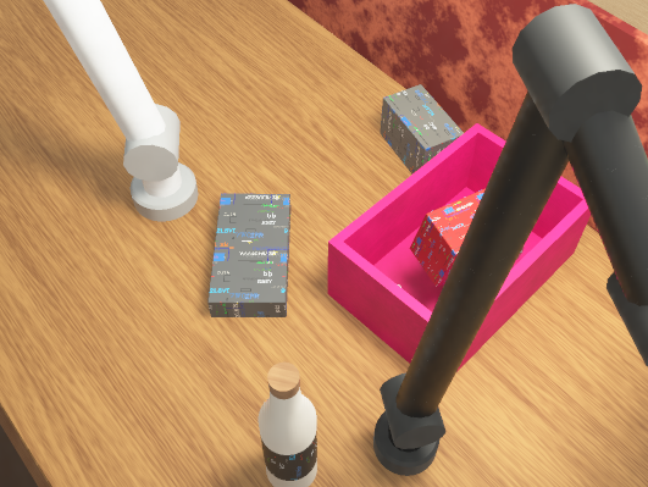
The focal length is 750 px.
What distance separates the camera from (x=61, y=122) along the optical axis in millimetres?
1236

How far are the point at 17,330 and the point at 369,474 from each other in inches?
19.50

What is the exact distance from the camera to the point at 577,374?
3.161 ft

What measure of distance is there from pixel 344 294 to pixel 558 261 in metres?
0.30

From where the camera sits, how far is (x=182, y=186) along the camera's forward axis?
1.11 meters

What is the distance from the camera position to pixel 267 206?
3.545ft

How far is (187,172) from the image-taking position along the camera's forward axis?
1123 millimetres

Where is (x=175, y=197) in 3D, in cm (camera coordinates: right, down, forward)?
(-21.6, -6.8, 109.5)

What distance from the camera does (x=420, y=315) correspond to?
0.88m

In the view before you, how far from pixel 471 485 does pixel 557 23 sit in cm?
59.6

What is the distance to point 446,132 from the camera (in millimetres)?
1112

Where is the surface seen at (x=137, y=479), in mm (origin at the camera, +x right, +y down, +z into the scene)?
(-216, 272, 885)

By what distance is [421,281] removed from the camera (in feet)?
3.43

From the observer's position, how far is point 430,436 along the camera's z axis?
81.4 cm

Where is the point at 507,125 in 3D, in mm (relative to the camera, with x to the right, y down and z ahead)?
(341, -221, 1392)
